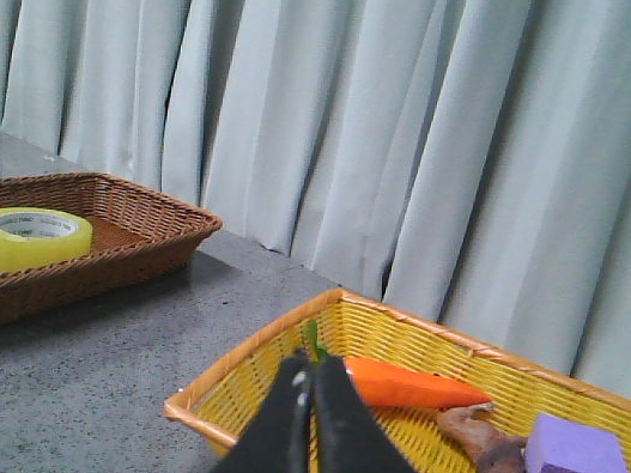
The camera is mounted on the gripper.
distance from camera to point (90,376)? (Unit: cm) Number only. 49.1
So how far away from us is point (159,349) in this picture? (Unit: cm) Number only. 55.3
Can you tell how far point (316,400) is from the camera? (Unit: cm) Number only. 9.2
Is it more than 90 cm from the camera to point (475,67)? No
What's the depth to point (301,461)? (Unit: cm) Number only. 7.8
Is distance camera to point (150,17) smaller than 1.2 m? Yes
